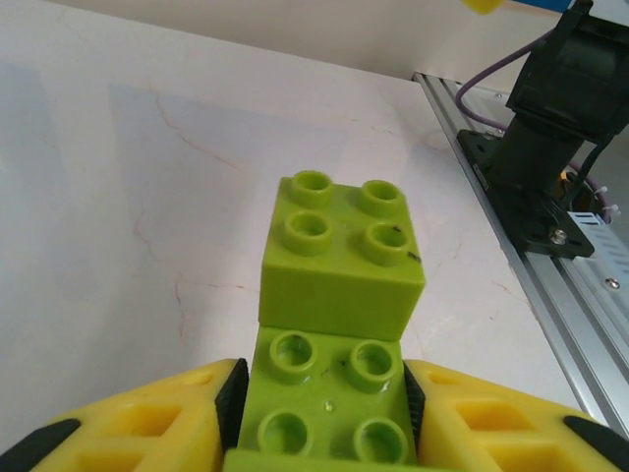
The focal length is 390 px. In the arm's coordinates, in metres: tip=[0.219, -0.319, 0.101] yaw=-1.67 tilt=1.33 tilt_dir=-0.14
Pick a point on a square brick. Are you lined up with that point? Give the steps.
Square brick: pixel (342, 256)
Where the gripper would land, going straight down: (321, 379)
Offset right in the image ≈ -0.001 m
Offset up in the image ≈ 0.008 m
Image right, in the arm's axes = (cos(yaw), sin(yaw)) = (cos(-1.67), sin(-1.67)) = (-0.099, -0.995)
Image up, in the arm's axes = (-sin(yaw), cos(yaw)) = (0.995, -0.099)
Move = offset right × image right + offset up × image up = -0.001 × (-0.099, -0.995) + 0.008 × (0.995, -0.099) = (0.008, 0.000) m
Target = tip + move = (0.219, -0.319) + (0.008, 0.000) = (0.227, -0.319) m
Distance to move = √(0.008² + 0.000²) = 0.008 m
Lined up (within 0.02 m)? 0.008 < 0.02, so yes
